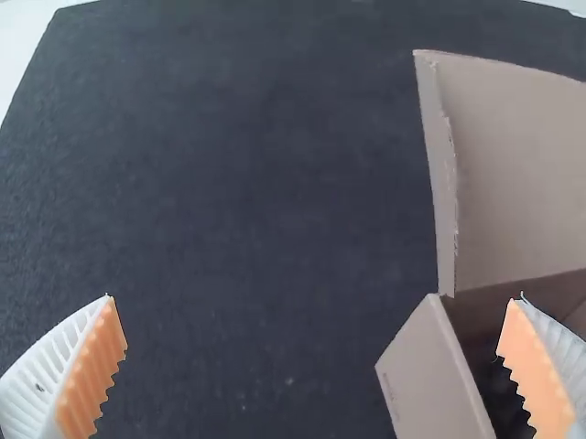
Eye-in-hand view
[request] how far away is point 86,133 from the camera in this shot
Give it in cm. Answer in JSON.
[reply] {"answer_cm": 45.4}
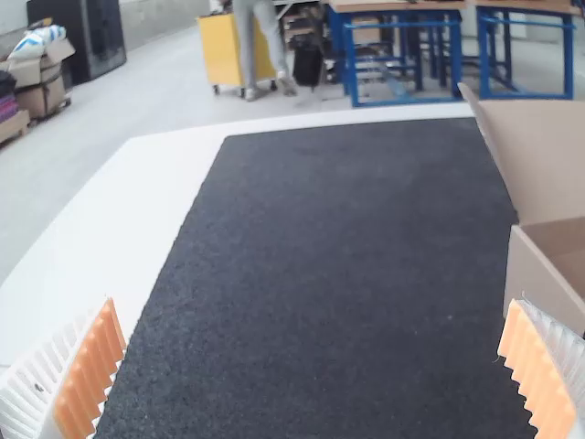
[request] how far away is point 169,361 from the camera in this shot
Give it in cm. Answer in JSON.
[reply] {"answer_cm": 40.3}
